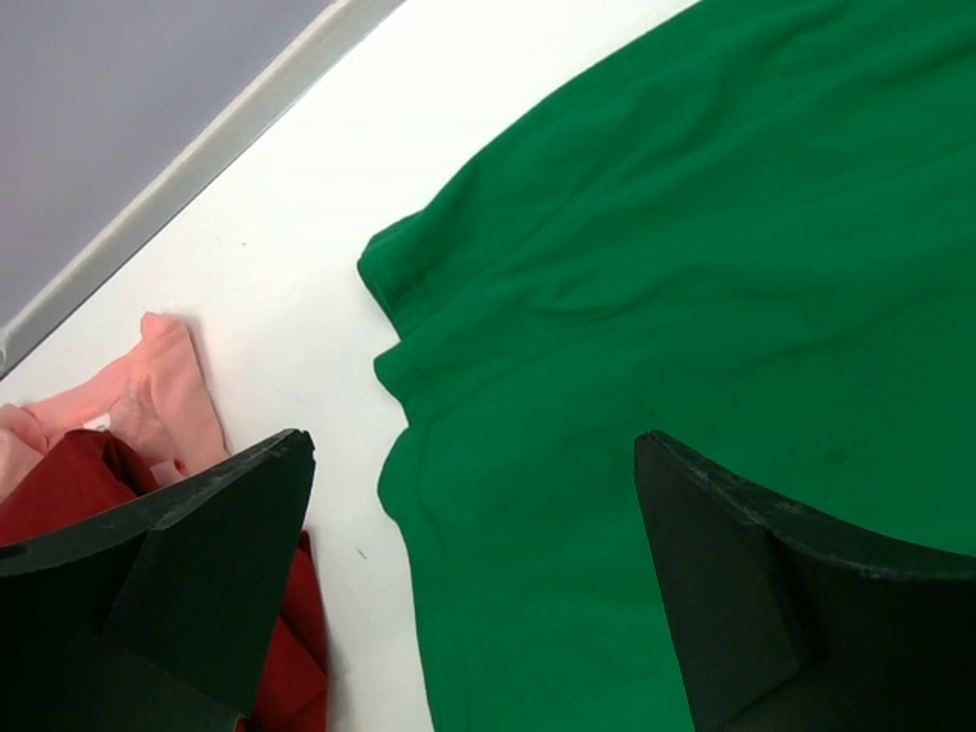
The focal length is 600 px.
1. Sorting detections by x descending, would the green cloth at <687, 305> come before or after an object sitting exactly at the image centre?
before
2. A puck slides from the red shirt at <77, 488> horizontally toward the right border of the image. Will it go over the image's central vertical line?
yes
